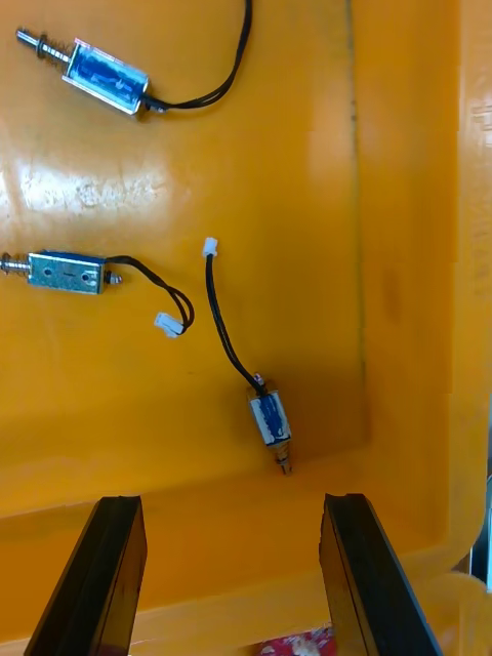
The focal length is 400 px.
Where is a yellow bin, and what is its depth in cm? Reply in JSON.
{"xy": [345, 192], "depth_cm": 18.8}
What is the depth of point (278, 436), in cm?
20.1
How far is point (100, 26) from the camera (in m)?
0.16
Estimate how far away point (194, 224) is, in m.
0.18
